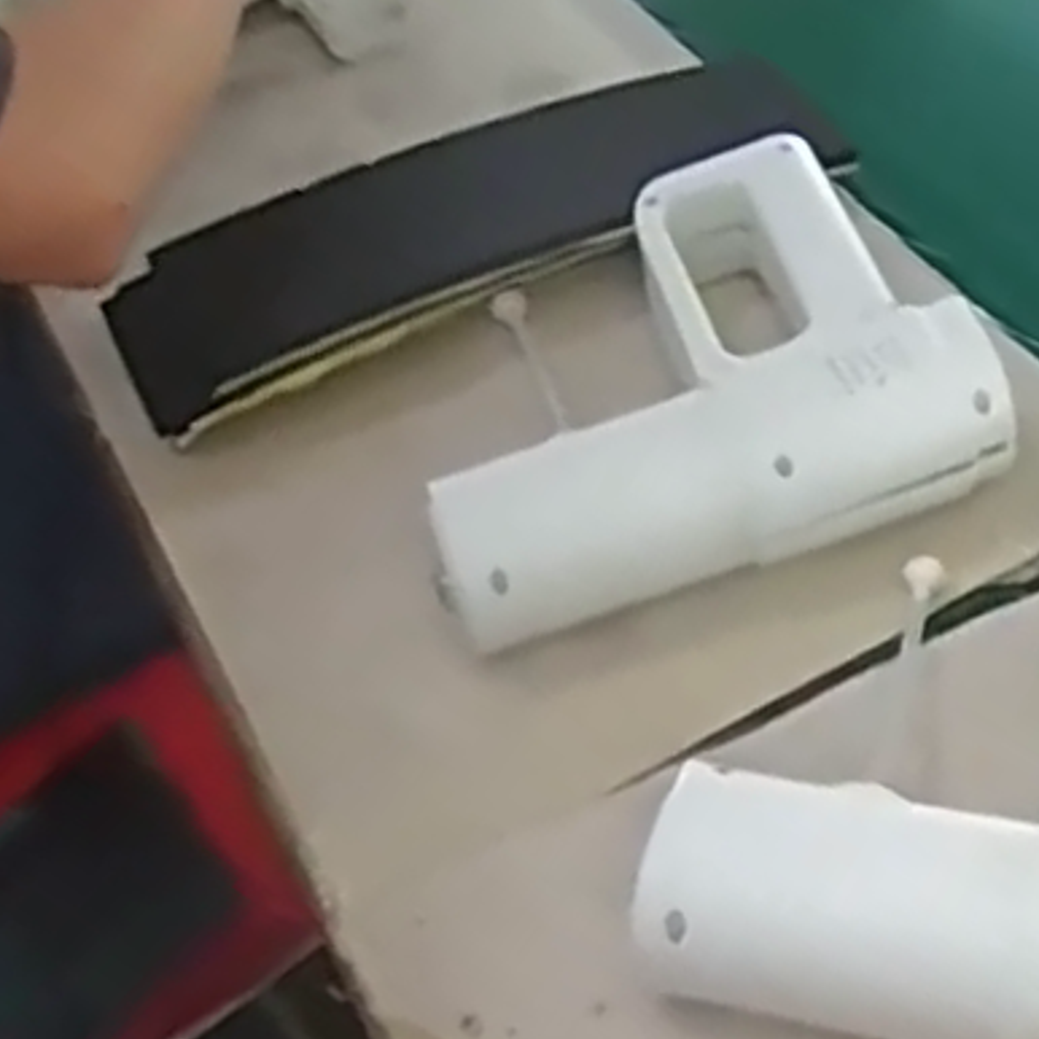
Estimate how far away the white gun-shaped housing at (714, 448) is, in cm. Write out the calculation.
Opposite edges: (426, 508), (973, 310)
Actual span ≈ 22.4 cm
Span in the image = sqrt((973 - 426)^2 + (508 - 310)^2) = 582 px
Focal length ≈ 1660 px
Depth = focal length * actual span / span in the image = 1660 * 22.4 / 582 = 63.9 cm
